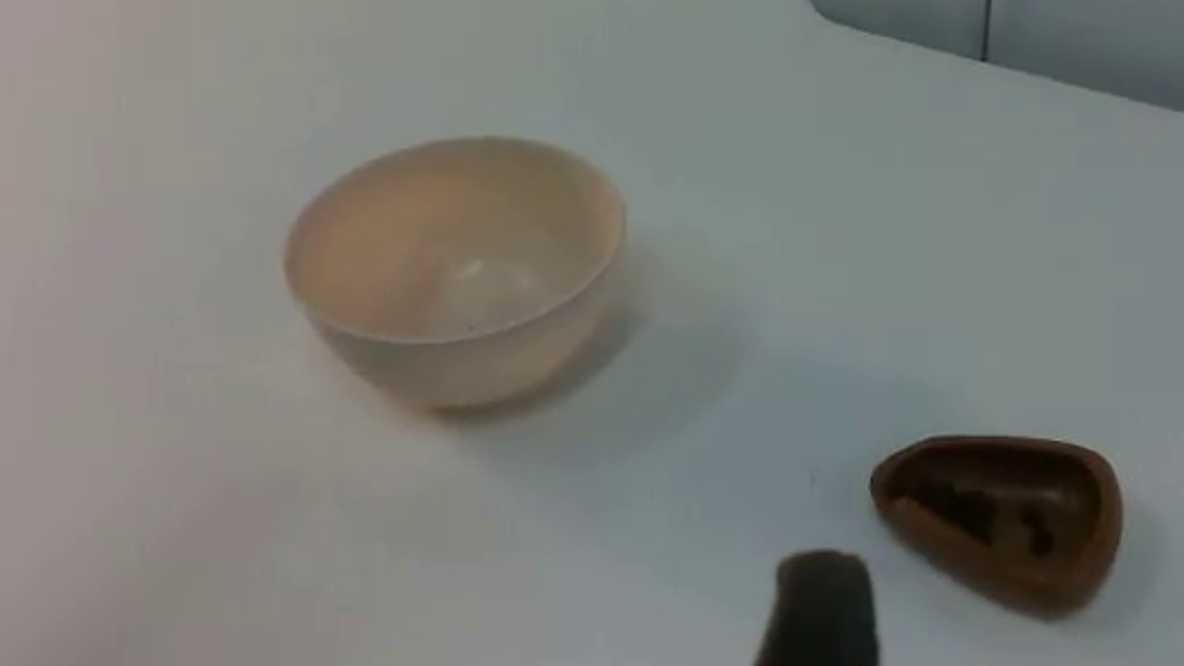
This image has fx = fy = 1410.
1. The cup at (999, 518) length?
About 3.7 inches.
2. Before I pick it up, is the cup at (999, 518) wider than 4.2 inches? Yes or no?
No.
3. How far into the scene is the bowl at (458, 265), counting from the camera?
About 26.3 inches.
4. Range to the cup at (999, 518)?
About 21.4 inches.
